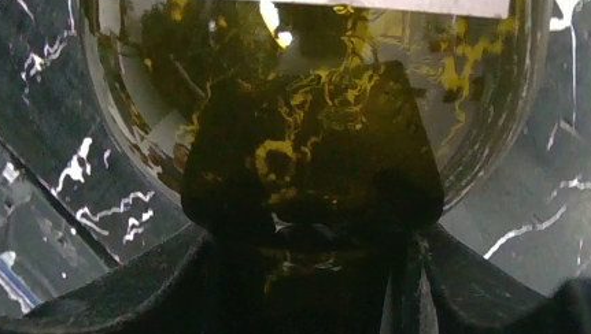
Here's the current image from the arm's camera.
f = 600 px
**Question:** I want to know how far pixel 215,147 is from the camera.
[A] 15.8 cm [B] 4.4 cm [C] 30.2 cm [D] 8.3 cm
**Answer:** [D] 8.3 cm

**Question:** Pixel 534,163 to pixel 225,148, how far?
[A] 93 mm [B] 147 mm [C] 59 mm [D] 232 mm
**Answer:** [B] 147 mm

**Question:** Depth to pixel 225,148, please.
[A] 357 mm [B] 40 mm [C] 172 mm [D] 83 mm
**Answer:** [D] 83 mm

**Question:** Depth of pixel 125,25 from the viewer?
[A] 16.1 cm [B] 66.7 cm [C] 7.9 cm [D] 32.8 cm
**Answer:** [C] 7.9 cm

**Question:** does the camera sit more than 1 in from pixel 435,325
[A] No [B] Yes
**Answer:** [B] Yes

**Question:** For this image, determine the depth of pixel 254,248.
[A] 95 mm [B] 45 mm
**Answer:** [A] 95 mm

